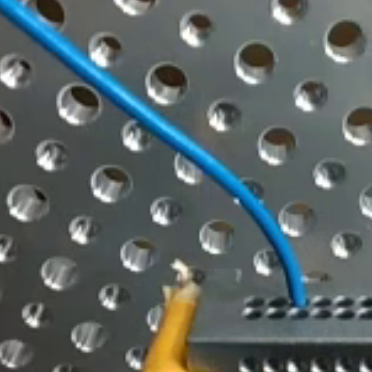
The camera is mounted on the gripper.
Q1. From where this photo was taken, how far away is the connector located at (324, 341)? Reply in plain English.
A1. The camera is 0.106 m from the connector located at (324, 341).

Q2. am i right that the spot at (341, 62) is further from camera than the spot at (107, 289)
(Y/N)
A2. N.

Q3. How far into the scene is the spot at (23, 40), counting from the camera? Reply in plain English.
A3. I'd say 0.166 m.

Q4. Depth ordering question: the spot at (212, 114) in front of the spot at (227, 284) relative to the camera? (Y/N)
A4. N.

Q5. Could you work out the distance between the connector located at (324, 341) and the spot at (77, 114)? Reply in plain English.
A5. Best guess: 0.088 m.

